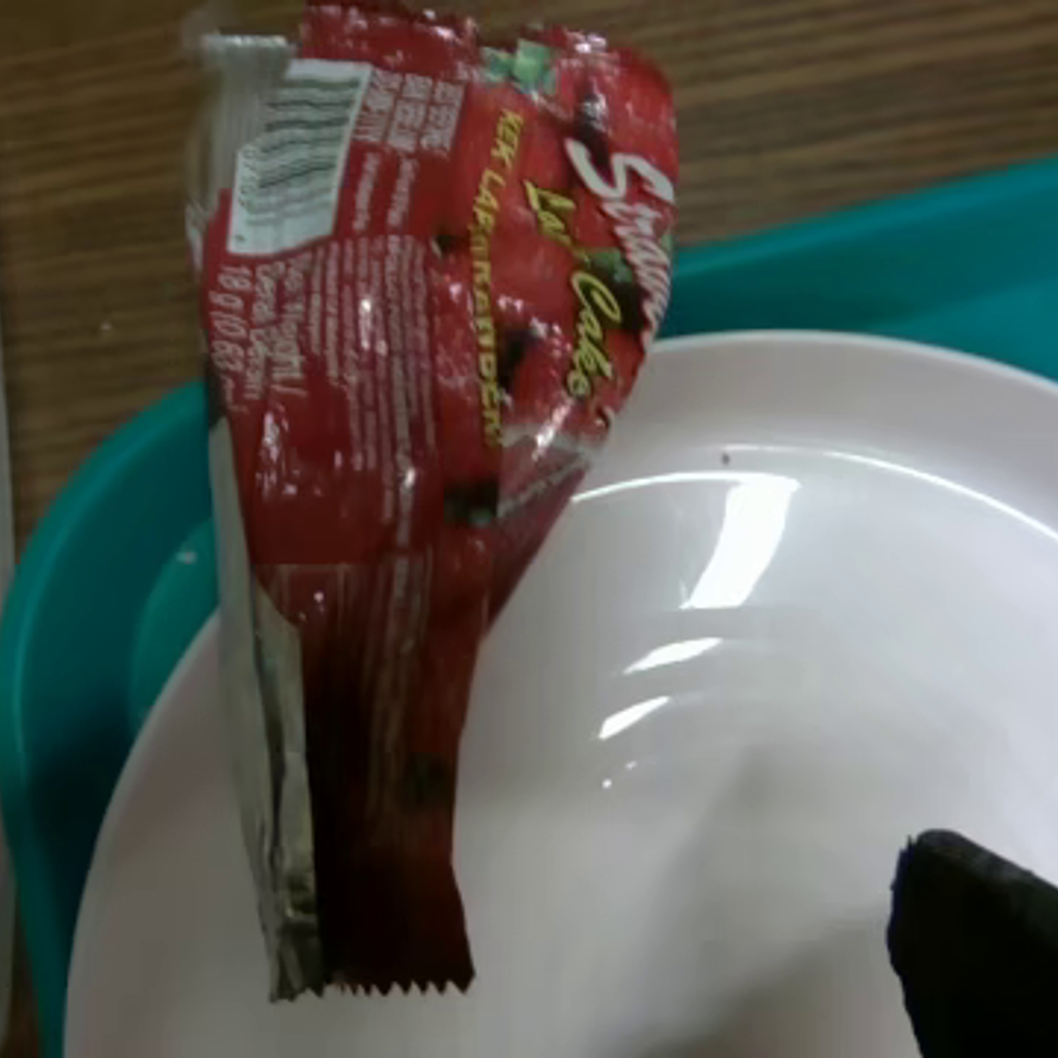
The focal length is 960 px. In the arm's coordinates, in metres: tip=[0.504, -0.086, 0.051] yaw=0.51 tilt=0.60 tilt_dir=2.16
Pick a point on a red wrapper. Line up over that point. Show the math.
Red wrapper: at (433, 239)
Spot straight below the gripper: (437, 867)
Error right in the image ≈ -0.003 m
Error up in the image ≈ 0.073 m
Image right, in the arm's axes = (cos(yaw), sin(yaw)) = (cos(0.51), sin(0.51)) = (0.873, 0.488)
Image up, in the arm's axes = (-sin(yaw), cos(yaw)) = (-0.488, 0.873)
Move = error right × image right + error up × image up = -0.003 × (0.873, 0.488) + 0.073 × (-0.488, 0.873) = (-0.038, 0.062) m
Goal = tip + move = (0.504, -0.086) + (-0.038, 0.062) = (0.466, -0.024) m
Length of the move = √((-0.038)² + 0.062²) = 0.073 m
Lined up to begin with (within 0.02 m)? 0.073 ≥ 0.02, so no
